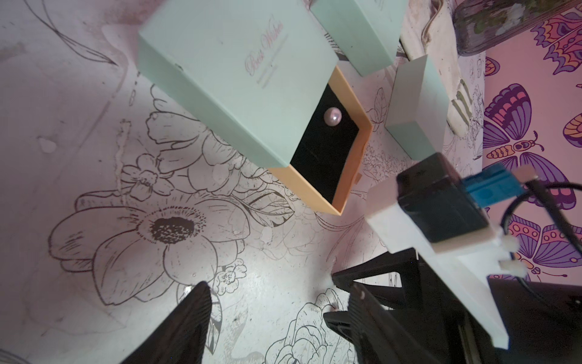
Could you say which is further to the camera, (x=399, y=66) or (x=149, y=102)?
(x=399, y=66)

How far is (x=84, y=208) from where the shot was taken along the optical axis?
0.10 m

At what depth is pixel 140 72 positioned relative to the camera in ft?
0.37

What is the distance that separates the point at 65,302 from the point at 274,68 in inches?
6.08

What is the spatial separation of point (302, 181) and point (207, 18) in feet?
0.32

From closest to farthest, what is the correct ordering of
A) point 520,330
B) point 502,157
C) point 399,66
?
point 520,330, point 399,66, point 502,157

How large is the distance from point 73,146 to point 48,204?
2.7cm

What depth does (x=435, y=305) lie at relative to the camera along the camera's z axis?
0.14 meters

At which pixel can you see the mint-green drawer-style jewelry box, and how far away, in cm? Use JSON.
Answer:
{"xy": [239, 82], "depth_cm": 10.8}

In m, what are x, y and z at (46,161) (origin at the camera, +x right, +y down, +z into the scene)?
(-0.107, -0.007, 0.093)

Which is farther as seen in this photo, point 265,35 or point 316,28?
point 316,28

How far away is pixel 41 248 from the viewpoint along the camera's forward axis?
9.2 centimetres

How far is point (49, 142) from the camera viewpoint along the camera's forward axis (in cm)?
9.3

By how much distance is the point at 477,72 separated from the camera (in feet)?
1.78

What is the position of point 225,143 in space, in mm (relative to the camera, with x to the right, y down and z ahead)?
(-38, -23, 140)

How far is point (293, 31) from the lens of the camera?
0.13m

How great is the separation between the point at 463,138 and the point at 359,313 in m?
0.56

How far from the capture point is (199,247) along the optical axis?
13.2 centimetres
